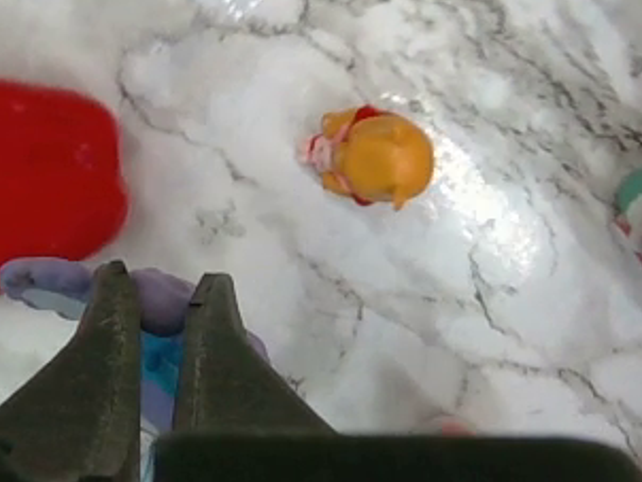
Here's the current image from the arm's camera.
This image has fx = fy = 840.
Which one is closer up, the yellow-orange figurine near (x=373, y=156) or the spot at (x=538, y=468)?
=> the spot at (x=538, y=468)
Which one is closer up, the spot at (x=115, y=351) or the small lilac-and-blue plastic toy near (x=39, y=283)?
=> the spot at (x=115, y=351)
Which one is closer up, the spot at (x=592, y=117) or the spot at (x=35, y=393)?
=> the spot at (x=35, y=393)
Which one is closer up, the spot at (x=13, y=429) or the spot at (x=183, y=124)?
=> the spot at (x=13, y=429)
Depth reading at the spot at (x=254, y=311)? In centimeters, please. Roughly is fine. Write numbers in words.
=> twenty-seven centimetres
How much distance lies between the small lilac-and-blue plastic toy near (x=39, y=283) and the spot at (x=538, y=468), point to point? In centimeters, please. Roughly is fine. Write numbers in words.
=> fourteen centimetres
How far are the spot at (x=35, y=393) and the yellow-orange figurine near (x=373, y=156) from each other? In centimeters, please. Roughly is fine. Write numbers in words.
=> fifteen centimetres
